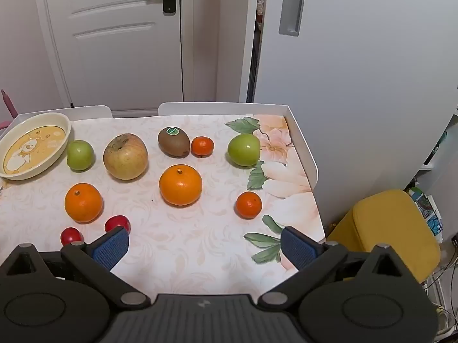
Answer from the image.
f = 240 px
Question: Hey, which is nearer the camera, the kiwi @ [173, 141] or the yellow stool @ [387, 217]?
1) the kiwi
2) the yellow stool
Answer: 1

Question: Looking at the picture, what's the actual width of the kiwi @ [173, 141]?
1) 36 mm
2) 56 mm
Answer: 2

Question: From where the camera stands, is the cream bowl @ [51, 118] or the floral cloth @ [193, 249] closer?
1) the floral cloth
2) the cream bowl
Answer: 1

